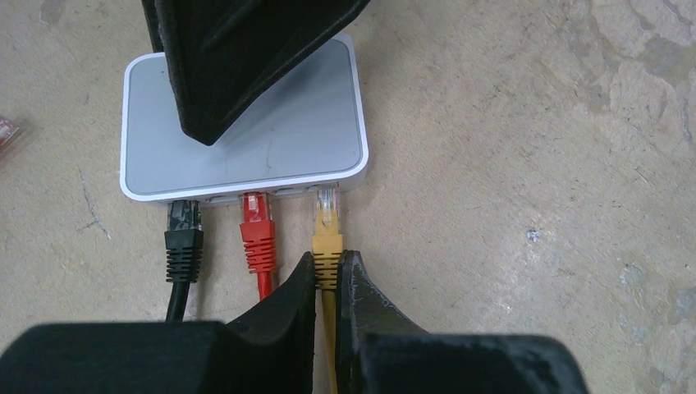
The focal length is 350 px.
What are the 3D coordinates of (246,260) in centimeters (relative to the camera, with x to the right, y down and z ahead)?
(-4.8, 2.7, 15.8)

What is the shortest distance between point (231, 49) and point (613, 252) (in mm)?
180

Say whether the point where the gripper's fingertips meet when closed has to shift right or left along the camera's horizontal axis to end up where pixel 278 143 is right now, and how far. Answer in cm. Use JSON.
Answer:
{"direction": "left", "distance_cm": 2.3}

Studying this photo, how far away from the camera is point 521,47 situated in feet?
0.605

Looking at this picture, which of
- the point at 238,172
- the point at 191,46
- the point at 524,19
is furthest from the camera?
the point at 524,19

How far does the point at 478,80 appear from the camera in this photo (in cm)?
17.9

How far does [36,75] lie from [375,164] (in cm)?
18.0

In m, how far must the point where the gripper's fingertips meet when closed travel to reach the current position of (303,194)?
0.033

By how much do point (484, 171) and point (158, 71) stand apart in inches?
6.14

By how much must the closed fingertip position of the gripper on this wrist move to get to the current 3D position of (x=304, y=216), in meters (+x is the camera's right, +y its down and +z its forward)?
(-0.014, -0.017, 0.014)

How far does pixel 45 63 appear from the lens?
0.181 m

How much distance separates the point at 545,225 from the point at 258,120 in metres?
0.137

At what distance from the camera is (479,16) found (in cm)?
18.9

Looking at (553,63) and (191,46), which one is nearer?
(191,46)

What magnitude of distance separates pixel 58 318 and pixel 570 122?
9.98 inches

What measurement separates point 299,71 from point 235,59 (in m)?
0.041

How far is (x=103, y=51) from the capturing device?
7.22 inches

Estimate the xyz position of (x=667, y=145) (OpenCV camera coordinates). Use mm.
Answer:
(154, -27, 171)

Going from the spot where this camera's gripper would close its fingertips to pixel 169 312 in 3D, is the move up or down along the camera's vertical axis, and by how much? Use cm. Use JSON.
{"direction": "down", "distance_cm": 2.0}

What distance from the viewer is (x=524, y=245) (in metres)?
0.160

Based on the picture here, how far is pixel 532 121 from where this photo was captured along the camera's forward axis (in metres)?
0.174

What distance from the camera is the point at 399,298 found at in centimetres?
15.4

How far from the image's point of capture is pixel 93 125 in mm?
173

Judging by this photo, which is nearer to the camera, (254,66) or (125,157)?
(254,66)

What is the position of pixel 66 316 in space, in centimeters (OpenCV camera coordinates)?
(-12.5, 5.1, 15.2)

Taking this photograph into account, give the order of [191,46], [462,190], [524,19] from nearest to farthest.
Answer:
[191,46] → [462,190] → [524,19]

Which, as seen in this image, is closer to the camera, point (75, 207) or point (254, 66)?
point (254, 66)
